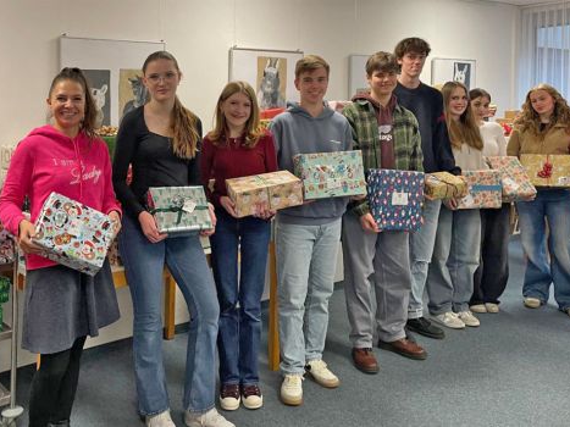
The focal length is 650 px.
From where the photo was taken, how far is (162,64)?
2492mm

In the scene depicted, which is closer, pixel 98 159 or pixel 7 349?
pixel 98 159

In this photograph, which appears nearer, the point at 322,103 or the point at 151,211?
the point at 151,211

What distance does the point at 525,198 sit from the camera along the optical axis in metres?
4.01

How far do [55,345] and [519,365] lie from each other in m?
2.39

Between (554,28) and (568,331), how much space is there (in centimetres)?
380

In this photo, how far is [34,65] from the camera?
334 cm

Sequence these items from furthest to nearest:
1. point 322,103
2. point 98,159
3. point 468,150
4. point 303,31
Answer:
1. point 303,31
2. point 468,150
3. point 322,103
4. point 98,159

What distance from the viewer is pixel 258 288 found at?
2.88 meters

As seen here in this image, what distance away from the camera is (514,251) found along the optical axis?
20.8ft

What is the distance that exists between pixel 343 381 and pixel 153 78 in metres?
1.71

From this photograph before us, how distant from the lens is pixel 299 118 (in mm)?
2968

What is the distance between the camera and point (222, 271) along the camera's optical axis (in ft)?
9.09

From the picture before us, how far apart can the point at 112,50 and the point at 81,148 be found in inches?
56.5

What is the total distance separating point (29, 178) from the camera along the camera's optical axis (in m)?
2.28

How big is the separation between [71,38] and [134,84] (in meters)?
0.43

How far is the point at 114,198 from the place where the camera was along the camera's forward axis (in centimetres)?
251

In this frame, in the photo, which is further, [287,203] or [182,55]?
[182,55]

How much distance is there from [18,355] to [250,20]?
8.11 feet

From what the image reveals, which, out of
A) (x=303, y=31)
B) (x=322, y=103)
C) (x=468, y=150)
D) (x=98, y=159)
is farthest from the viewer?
(x=303, y=31)

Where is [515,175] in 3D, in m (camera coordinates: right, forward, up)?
(1.43, 4.01, 0.24)

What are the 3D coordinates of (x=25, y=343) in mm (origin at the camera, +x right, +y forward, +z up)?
(-886, 2263, -444)

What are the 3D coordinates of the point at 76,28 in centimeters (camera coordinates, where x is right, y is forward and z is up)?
(-109, 346, 97)
